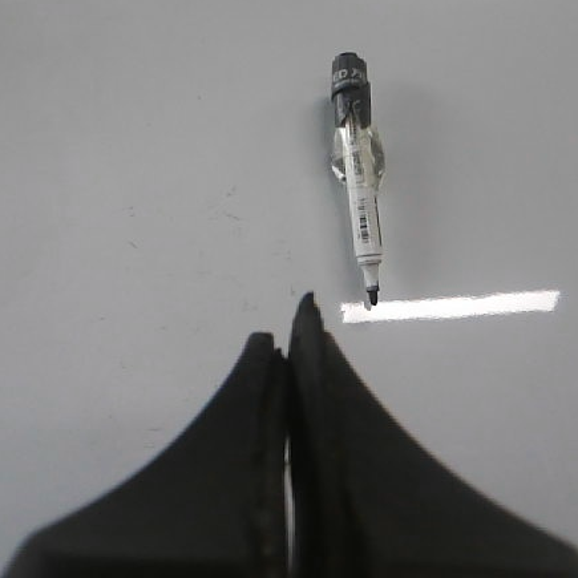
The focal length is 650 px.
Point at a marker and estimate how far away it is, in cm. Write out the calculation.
Location: (359, 153)
Edge pixels: (357, 55), (357, 259)
Span in the image = 259 - 55 = 204 px
True span ≈ 10.6 cm
Distance from the camera = focal length * true span / span in the image = 650 * 10.6 / 204 = 33.8 cm
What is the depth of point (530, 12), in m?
0.388
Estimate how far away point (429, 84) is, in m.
0.381
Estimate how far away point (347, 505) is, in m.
0.066
